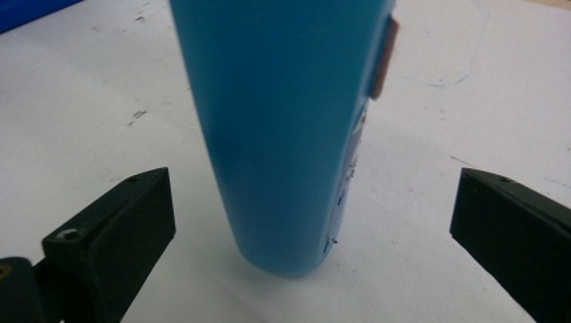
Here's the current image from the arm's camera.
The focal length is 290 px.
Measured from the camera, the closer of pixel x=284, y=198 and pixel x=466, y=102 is pixel x=284, y=198.
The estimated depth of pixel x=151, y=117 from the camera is 20.3 centimeters.
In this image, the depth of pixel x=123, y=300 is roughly 6.6 centimeters.
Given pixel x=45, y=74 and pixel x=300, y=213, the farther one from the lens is pixel x=45, y=74.
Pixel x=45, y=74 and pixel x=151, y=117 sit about 11.2 centimeters from each other.
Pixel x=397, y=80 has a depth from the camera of 22.7 centimeters.
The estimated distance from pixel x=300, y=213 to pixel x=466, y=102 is 18.1 centimeters.
